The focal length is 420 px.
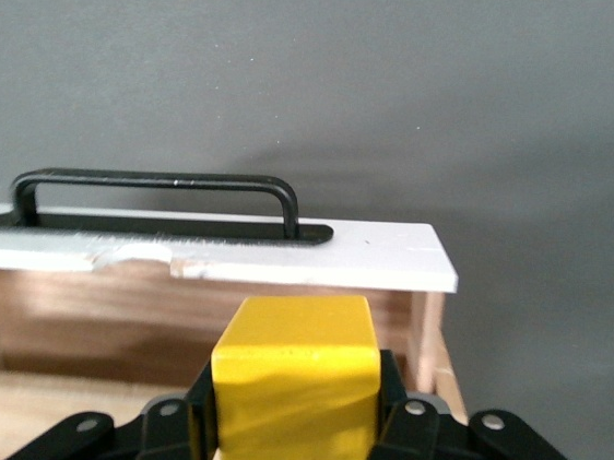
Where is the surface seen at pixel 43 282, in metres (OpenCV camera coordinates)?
(-0.182, 0.036, 0.296)

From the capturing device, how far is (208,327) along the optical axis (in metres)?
0.30

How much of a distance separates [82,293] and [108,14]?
0.738 ft

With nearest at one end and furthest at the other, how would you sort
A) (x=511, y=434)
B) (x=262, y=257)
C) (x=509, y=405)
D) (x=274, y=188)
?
1. (x=511, y=434)
2. (x=262, y=257)
3. (x=274, y=188)
4. (x=509, y=405)

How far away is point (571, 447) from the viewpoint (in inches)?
17.57

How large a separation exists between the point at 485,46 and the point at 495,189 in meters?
0.12

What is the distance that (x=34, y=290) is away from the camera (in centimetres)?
29.8

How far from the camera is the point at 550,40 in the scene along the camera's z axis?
321mm

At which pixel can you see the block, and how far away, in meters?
[296,385], 0.122 meters

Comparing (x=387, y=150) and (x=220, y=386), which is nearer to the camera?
(x=220, y=386)

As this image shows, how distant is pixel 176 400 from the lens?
0.402ft

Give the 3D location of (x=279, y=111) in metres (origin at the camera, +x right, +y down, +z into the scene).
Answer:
(-0.024, -0.100, 0.359)

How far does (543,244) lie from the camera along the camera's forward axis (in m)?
0.38

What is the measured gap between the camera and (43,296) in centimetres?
29.9

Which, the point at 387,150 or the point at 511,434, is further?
the point at 387,150

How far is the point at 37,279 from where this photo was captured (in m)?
0.29

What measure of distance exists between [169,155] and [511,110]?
295 millimetres

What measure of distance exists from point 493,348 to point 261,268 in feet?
1.03
